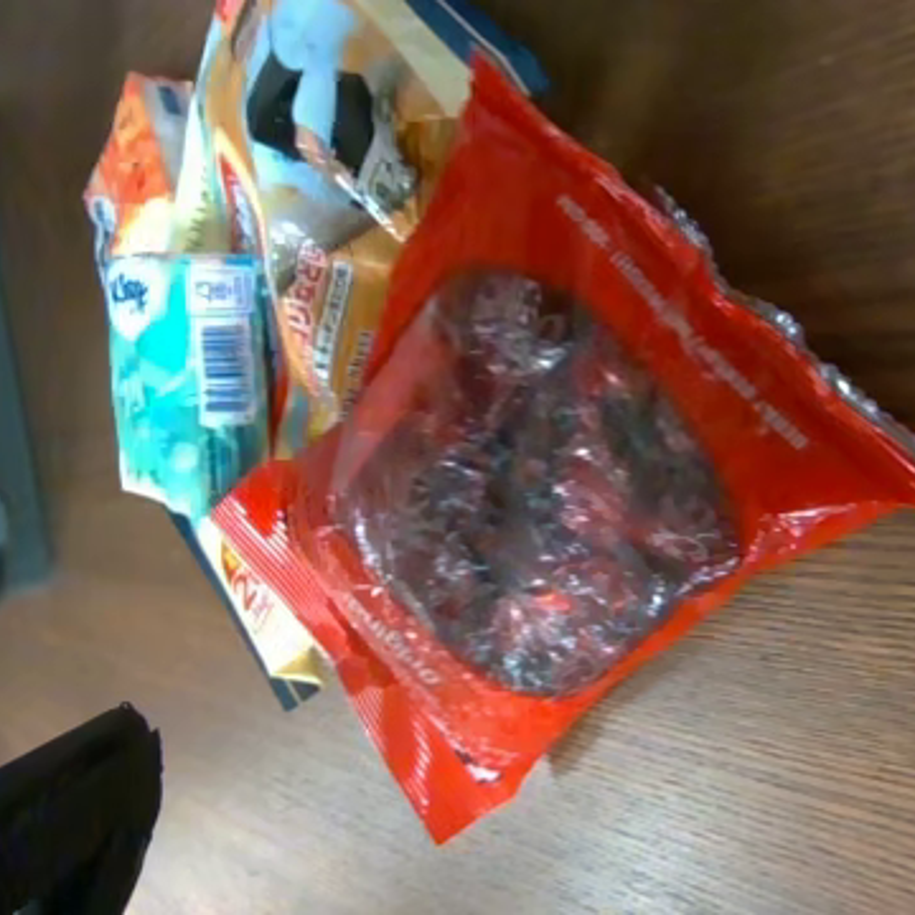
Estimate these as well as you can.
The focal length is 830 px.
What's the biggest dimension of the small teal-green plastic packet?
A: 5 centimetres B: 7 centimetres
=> B
